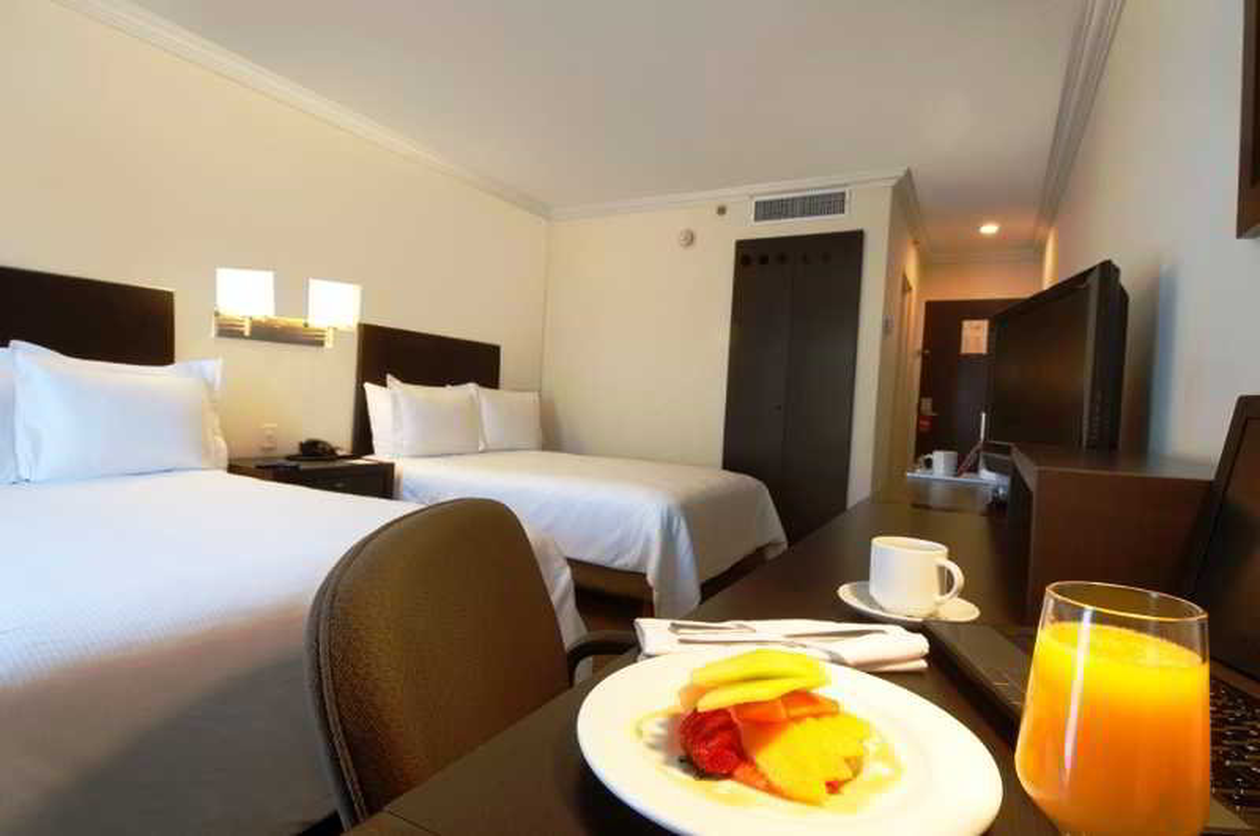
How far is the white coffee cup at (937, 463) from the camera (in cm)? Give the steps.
Edge pixels: (920, 463), (958, 463)
Real size parallel to the image plane ≈ 12.6 cm
Size in the image = 958 − 920 = 38 px
Focal length ≈ 630 px
Distance from the camera = focal length × real size ÷ size in the image = 630 × 12.6 ÷ 38 = 208.9 cm
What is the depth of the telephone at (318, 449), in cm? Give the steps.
Edge pixels: (297, 449), (337, 449)
Real size parallel to the image plane ≈ 21.4 cm
Size in the image = 337 − 297 = 40 px
Distance from the camera = focal length × real size ÷ size in the image = 630 × 21.4 ÷ 40 = 337.1 cm
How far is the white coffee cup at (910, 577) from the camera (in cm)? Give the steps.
Edge pixels: (868, 579), (964, 579)
Real size parallel to the image plane ≈ 10.7 cm
Size in the image = 964 − 868 = 96 px
Distance from the camera = focal length × real size ÷ size in the image = 630 × 10.7 ÷ 96 = 70.2 cm
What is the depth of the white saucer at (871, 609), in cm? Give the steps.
Edge pixels: (836, 592), (979, 617)
Real size parallel to the image plane ≈ 16.8 cm
Size in the image = √((979 − 836)² + (617 − 592)²) = 145 px
Distance from the camera = focal length × real size ÷ size in the image = 630 × 16.8 ÷ 145 = 73.0 cm
